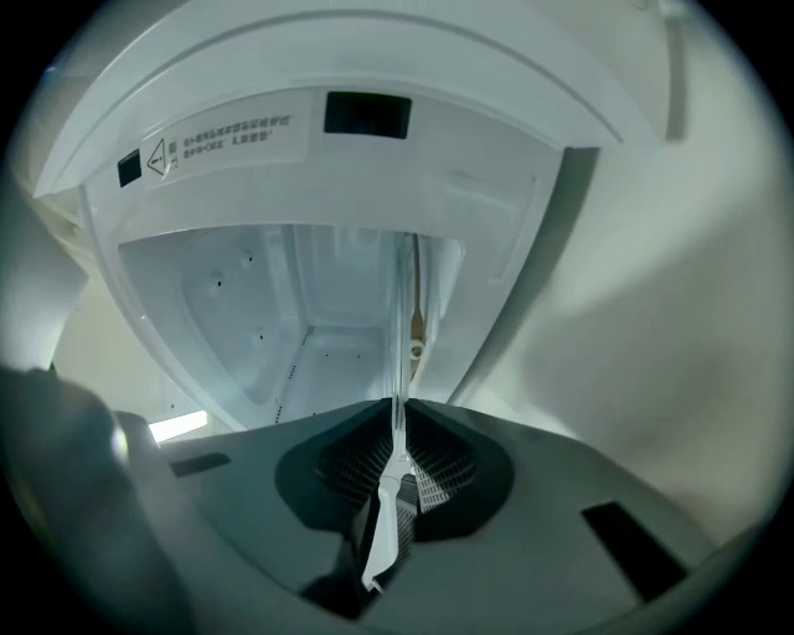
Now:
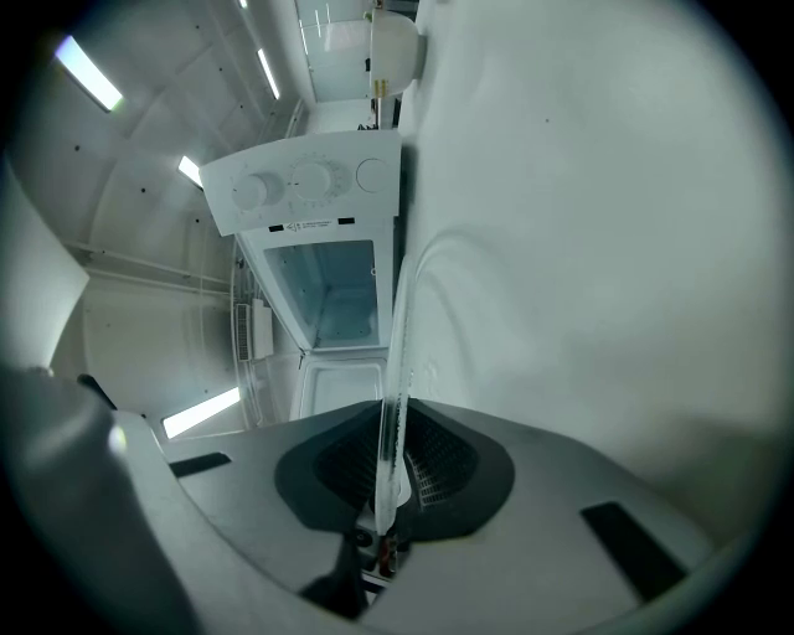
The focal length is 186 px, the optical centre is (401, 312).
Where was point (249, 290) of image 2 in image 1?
hidden
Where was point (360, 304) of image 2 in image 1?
[357, 362]
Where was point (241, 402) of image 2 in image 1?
[208, 426]
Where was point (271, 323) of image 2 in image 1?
hidden
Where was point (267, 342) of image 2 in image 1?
hidden
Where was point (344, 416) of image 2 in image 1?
on the gripper
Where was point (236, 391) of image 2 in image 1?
[203, 413]
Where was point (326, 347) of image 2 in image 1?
hidden
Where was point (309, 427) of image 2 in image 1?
on the gripper
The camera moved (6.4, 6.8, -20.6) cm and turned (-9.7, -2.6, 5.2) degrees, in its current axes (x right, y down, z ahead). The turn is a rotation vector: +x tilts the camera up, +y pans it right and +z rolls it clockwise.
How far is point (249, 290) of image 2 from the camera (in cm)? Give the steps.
In image 1: hidden, so can't triangulate
Depth by eye ≈ 264.7 cm
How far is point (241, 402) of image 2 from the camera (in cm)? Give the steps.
In image 1: (208, 426)
Lens distortion: too large to triangulate
Depth by eye ≈ 218.9 cm
